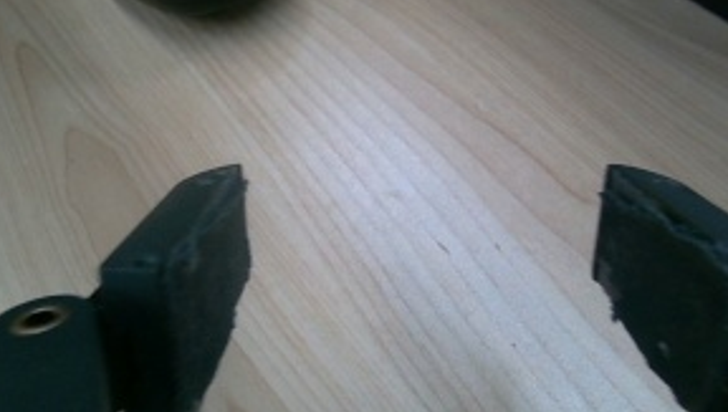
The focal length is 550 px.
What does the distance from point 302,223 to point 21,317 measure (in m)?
0.123

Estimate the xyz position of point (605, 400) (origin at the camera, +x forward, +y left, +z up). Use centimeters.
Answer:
(15.6, -6.8, -5.5)

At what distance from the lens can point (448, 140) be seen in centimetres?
19.8

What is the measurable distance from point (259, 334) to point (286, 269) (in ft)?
0.073

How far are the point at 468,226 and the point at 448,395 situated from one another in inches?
2.10

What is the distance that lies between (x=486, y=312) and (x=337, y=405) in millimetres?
52

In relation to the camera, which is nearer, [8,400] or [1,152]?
[8,400]

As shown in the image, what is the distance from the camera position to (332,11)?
0.757 feet

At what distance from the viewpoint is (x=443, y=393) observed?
161 mm

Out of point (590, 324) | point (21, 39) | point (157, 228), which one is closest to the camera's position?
point (157, 228)

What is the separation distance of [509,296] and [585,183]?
49 mm

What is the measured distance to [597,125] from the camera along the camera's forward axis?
19.4 centimetres

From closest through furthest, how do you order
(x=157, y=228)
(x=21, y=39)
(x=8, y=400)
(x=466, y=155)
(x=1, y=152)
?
(x=8, y=400) → (x=157, y=228) → (x=466, y=155) → (x=1, y=152) → (x=21, y=39)

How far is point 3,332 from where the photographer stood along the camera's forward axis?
65 millimetres

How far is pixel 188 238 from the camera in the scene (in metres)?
0.074

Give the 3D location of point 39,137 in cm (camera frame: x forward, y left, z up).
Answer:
(21.6, 12.7, 2.7)

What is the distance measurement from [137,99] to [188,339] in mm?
173

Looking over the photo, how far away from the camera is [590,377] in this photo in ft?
0.521

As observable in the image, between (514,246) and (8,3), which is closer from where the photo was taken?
(514,246)

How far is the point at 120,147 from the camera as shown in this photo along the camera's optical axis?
0.210 meters

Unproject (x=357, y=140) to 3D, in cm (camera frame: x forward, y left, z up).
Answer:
(20.1, 0.2, 2.4)

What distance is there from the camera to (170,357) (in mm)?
69

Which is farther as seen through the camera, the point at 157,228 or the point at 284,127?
the point at 284,127
